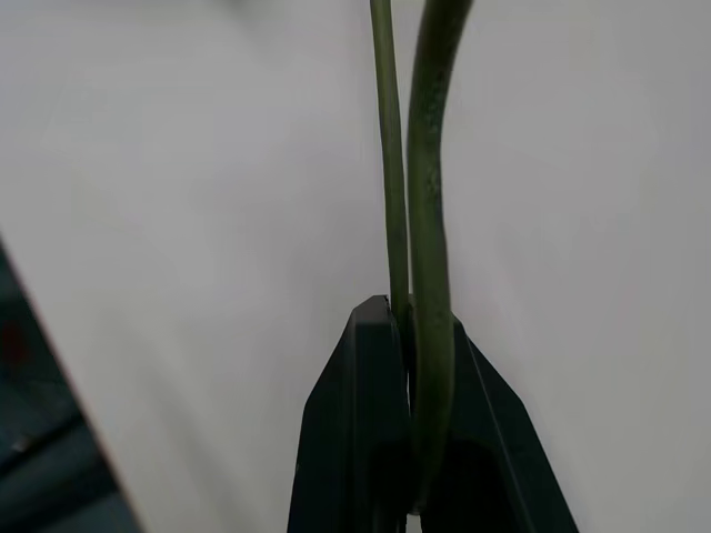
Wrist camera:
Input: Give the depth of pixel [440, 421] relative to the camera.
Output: about 6.1 centimeters
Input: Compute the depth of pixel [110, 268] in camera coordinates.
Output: about 14.6 centimeters
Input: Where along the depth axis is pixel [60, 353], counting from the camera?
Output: about 14.6 centimeters
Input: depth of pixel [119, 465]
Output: about 15.1 centimeters
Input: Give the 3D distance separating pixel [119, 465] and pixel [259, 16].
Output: about 16.2 centimeters
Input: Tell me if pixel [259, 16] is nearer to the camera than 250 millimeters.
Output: yes
